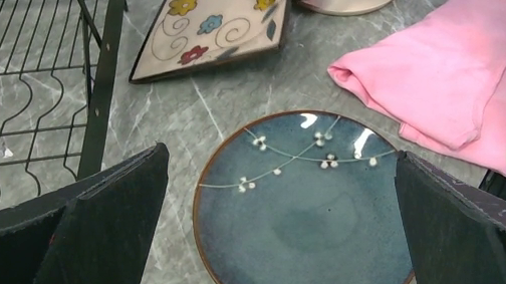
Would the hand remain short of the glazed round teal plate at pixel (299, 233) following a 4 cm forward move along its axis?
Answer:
yes
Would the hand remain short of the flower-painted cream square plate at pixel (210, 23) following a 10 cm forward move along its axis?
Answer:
yes
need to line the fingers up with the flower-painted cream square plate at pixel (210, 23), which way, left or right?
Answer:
Looks like left.
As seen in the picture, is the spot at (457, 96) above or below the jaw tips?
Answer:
The spot at (457, 96) appears above the jaw tips in the picture.
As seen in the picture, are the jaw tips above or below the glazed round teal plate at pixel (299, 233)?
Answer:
The jaw tips appear above the glazed round teal plate at pixel (299, 233) in the picture.
